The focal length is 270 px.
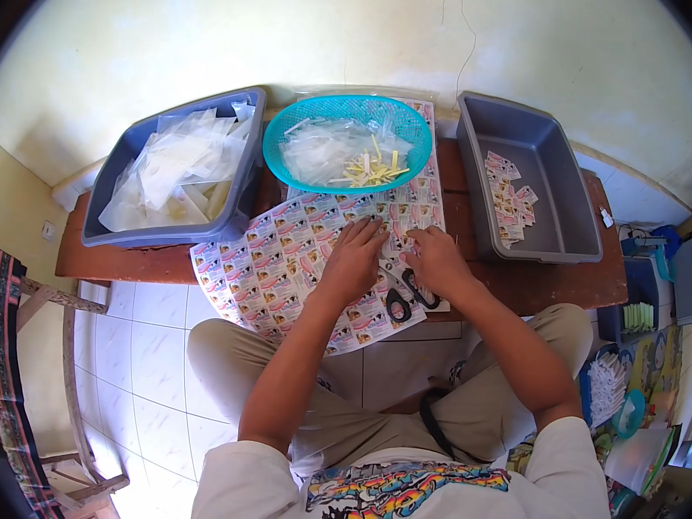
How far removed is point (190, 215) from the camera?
0.447m

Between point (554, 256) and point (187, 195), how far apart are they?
702mm

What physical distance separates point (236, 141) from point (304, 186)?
0.181 metres

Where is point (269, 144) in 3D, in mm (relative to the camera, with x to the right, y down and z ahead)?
(-148, -223, 466)

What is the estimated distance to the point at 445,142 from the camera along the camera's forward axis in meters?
0.576

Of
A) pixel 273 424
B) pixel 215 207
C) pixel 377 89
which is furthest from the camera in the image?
pixel 377 89

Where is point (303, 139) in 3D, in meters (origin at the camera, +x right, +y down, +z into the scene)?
(-0.085, -0.237, 0.485)

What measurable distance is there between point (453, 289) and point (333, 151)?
13.23 inches

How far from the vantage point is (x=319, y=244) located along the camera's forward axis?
504mm

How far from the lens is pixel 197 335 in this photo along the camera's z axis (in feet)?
1.132

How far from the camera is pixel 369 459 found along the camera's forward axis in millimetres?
347

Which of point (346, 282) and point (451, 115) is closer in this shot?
point (346, 282)

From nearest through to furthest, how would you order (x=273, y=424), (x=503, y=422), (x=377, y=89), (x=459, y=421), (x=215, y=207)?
(x=273, y=424), (x=503, y=422), (x=459, y=421), (x=215, y=207), (x=377, y=89)

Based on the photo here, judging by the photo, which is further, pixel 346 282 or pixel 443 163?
pixel 443 163

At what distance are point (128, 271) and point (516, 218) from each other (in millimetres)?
961

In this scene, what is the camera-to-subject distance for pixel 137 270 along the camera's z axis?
20.76 inches

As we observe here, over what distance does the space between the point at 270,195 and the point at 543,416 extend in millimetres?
660

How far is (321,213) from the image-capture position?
525mm

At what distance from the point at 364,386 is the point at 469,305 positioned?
19.66 inches

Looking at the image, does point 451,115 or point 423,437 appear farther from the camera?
point 451,115

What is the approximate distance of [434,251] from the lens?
0.382 metres

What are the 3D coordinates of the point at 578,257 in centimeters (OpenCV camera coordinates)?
(44.9, -0.9, 36.5)

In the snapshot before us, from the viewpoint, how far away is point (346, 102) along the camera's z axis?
1.722 ft
